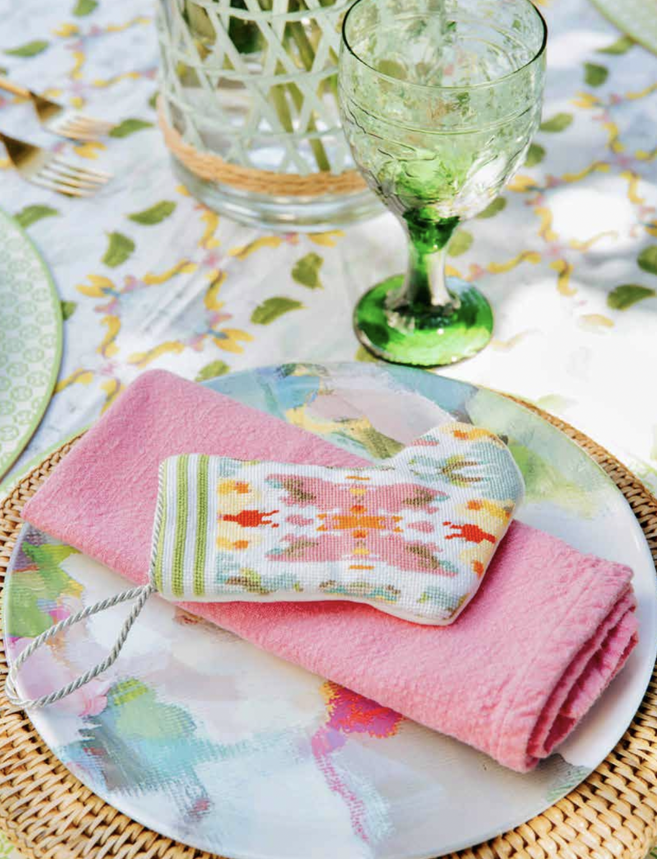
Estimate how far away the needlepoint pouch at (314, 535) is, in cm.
49.4
